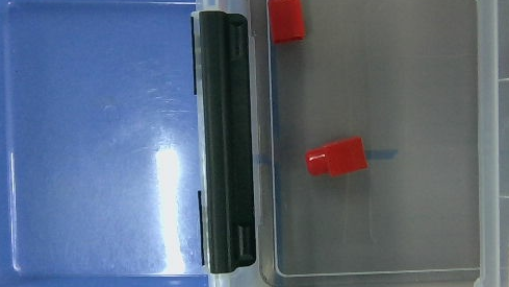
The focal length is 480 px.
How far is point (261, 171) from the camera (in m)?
0.50
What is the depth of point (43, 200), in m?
0.50
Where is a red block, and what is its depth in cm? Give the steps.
Position in the image: (337, 158)
Edge pixels: (307, 165), (363, 151)
Size in the image = √((363 - 307)² + (165 - 151)²) = 58 px
True size ≈ 5.6 cm
Depth = focal length × true size / size in the image = 480 × 5.6 / 58 = 46.3 cm
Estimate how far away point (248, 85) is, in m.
0.33
